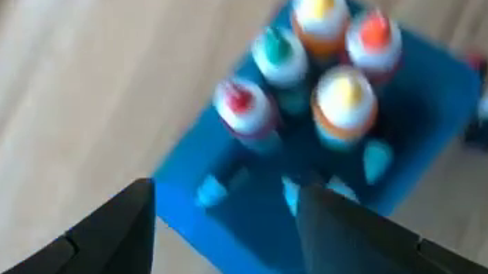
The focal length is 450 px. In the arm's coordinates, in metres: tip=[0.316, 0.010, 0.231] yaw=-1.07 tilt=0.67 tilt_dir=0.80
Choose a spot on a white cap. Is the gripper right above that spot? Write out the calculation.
White cap: at (247, 121)
Spot straight below the gripper: (281, 239)
Gap right in the image ≈ -0.010 m
Gap up in the image ≈ 0.061 m
Image right, in the arm's axes = (cos(yaw), sin(yaw)) = (cos(-1.07), sin(-1.07)) = (0.480, -0.877)
Image up, in the arm's axes = (-sin(yaw), cos(yaw)) = (0.877, 0.480)
Move = gap right * image right + gap up * image up = -0.010 * (0.480, -0.877) + 0.061 * (0.877, 0.480) = (0.049, 0.038) m
Goal = tip + move = (0.316, 0.010) + (0.049, 0.038) = (0.365, 0.048) m
Distance to move = sqrt(0.049^2 + 0.038^2) = 0.062 m
Lined up (within 0.02 m)? 0.062 >= 0.02, so no
